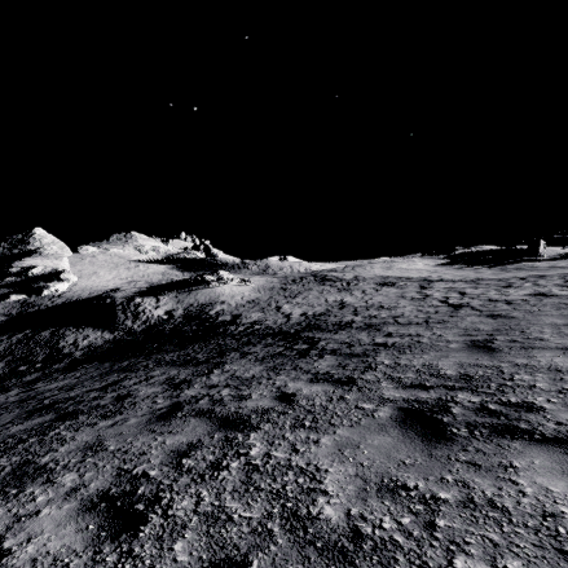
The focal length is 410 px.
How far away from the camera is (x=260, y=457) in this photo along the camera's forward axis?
168 inches

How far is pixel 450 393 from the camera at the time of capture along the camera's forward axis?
5.39 meters

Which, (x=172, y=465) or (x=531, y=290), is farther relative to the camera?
(x=531, y=290)

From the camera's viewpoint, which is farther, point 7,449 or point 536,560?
point 7,449

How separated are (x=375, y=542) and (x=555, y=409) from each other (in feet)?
9.56

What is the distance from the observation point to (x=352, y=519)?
2906 millimetres

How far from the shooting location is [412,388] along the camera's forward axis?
588cm

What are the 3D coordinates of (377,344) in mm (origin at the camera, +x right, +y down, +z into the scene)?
(2245, 1493, 9861)

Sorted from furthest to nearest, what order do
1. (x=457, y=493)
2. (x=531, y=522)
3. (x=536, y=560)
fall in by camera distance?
(x=457, y=493) → (x=531, y=522) → (x=536, y=560)

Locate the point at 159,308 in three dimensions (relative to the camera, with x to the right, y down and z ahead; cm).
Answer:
(-987, 207, 3329)

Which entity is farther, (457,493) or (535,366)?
(535,366)

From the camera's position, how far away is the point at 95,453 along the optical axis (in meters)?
5.23

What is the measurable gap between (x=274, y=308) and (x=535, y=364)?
2142 cm

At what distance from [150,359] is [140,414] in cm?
956

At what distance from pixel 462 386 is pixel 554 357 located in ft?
6.62

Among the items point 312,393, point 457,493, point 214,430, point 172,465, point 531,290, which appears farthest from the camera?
point 531,290

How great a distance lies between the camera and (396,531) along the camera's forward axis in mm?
2696

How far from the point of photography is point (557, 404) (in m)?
4.47

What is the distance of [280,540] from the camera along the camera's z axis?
9.20 feet

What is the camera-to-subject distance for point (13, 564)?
3.02 m

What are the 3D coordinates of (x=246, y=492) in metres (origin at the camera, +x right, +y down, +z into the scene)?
(-0.32, 1.81, 3.56)

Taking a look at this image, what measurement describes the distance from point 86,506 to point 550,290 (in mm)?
17474

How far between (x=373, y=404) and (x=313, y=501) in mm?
2405
